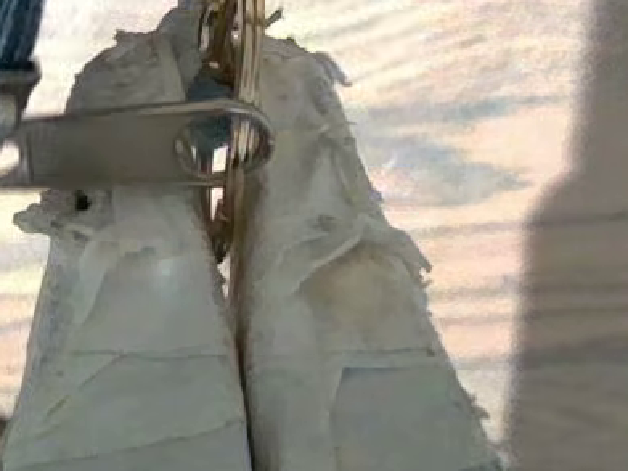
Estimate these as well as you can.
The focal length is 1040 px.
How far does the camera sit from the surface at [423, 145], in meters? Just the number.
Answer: 0.340
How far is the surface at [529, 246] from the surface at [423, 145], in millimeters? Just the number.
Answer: 65
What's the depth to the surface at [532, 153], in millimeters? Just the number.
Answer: 351
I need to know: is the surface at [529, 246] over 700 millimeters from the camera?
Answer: no
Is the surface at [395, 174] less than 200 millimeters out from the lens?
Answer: no
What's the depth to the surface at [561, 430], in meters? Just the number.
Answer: 0.463
